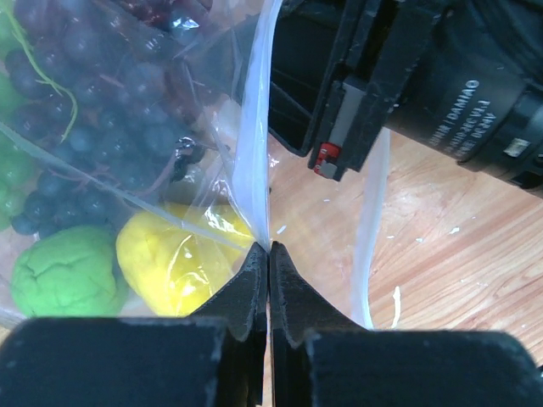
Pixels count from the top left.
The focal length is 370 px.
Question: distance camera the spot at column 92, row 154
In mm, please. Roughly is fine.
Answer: 255 millimeters

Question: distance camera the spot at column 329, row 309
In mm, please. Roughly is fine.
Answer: 83 millimeters

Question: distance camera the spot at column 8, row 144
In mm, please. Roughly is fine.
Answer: 257 millimeters

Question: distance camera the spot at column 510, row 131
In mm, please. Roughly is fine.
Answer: 114 millimeters

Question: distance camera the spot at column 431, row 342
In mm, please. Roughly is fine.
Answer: 32 millimeters

